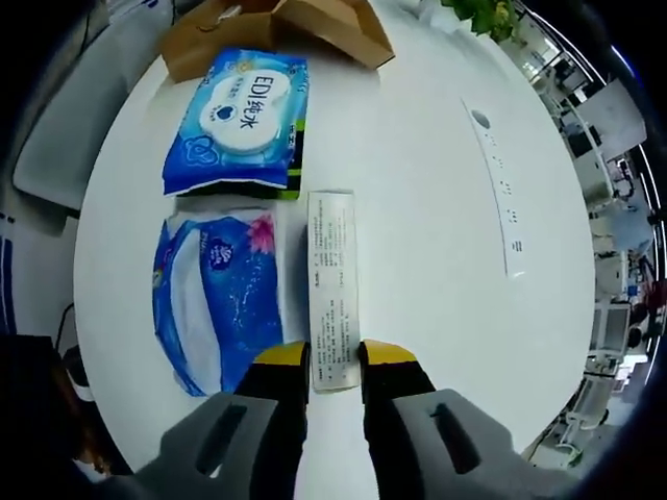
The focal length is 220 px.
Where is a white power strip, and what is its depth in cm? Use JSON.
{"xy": [502, 186], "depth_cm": 23.5}
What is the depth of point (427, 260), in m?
0.195
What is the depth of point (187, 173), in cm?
12.8
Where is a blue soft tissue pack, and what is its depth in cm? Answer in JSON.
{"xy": [216, 297], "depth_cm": 11.1}
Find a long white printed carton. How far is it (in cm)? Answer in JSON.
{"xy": [334, 276], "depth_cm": 12.1}
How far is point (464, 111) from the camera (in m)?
0.251
